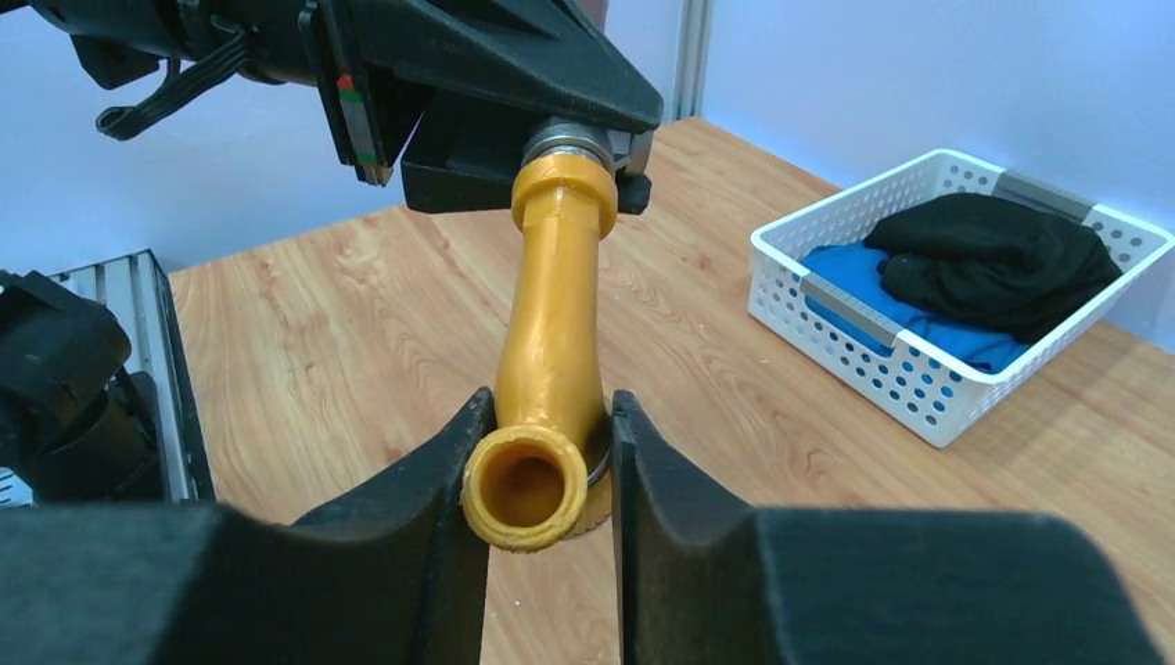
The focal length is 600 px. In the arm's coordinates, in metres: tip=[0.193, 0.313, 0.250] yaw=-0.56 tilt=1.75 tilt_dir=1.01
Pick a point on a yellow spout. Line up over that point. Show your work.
Yellow spout: at (532, 504)
Going straight down, the gripper lands at: (558, 407)
Gap right in the picture ≈ -0.002 m
Gap up in the picture ≈ -0.044 m
Picture right, in the arm's axes = (cos(yaw), sin(yaw)) = (cos(-0.56), sin(-0.56)) = (0.847, -0.531)
Picture up, in the arm's axes = (-sin(yaw), cos(yaw)) = (0.531, 0.847)
Move = gap right × picture right + gap up × picture up = -0.002 × (0.847, -0.531) + (-0.044) × (0.531, 0.847) = (-0.025, -0.036) m
Goal = tip + move = (0.193, 0.313) + (-0.025, -0.036) = (0.168, 0.277) m
Distance to move = √((-0.025)² + (-0.036)²) = 0.044 m
Lined up to begin with (within 0.02 m)? 0.044 ≥ 0.02, so no
